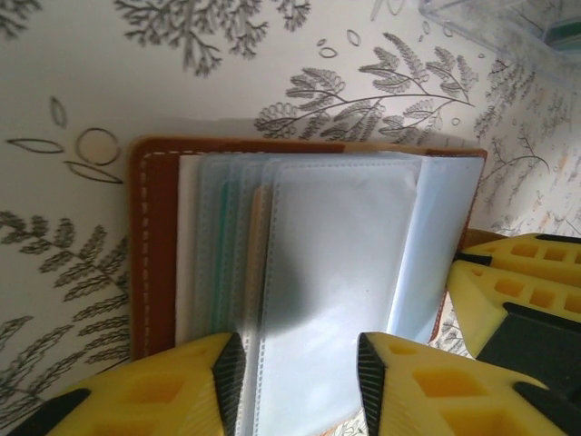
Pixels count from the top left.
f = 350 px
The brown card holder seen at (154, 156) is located 6.0cm from the end effector's fingertips.
